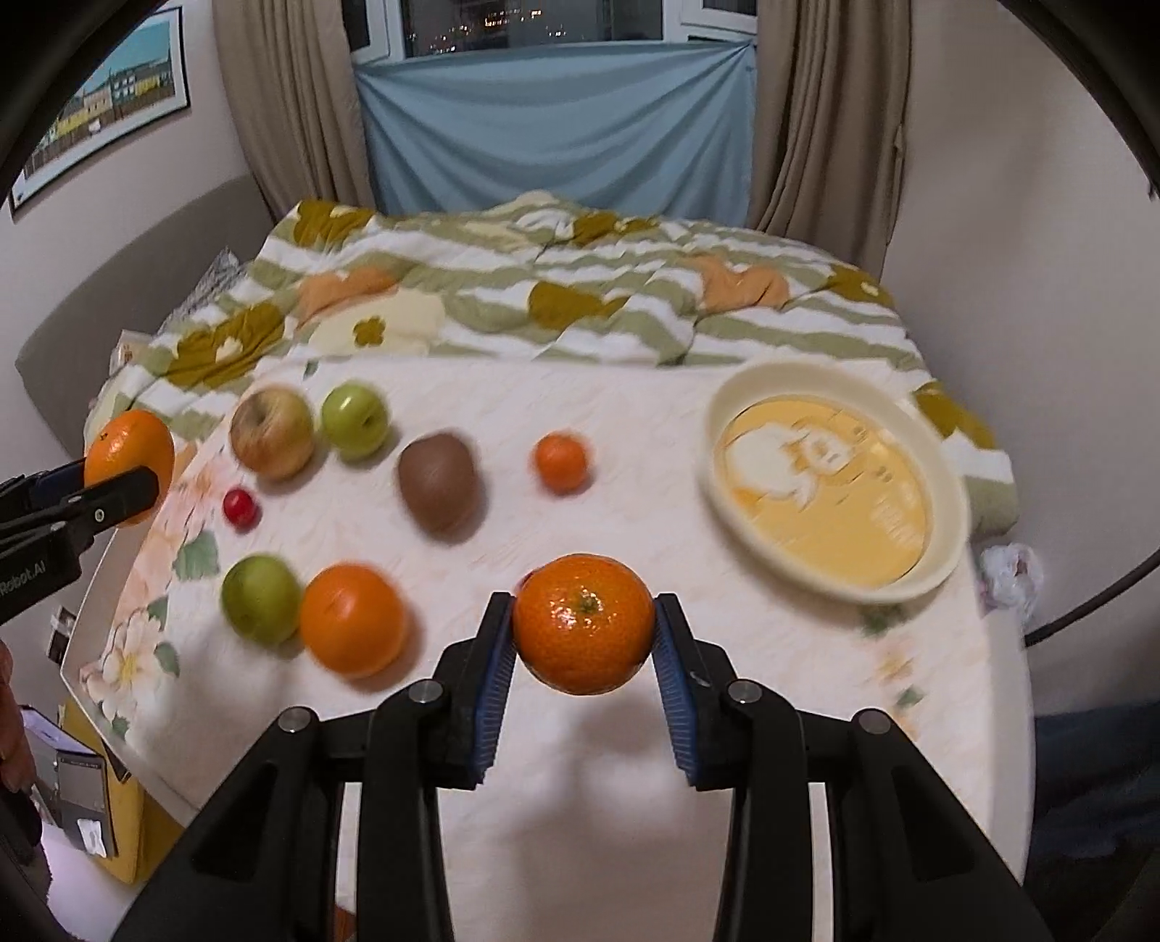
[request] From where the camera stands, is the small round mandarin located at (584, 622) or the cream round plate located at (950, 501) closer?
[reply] small round mandarin
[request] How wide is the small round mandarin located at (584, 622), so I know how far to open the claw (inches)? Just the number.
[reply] 1.3
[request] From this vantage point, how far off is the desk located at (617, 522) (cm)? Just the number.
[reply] 26.0
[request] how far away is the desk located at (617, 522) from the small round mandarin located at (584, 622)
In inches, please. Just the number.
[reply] 6.4
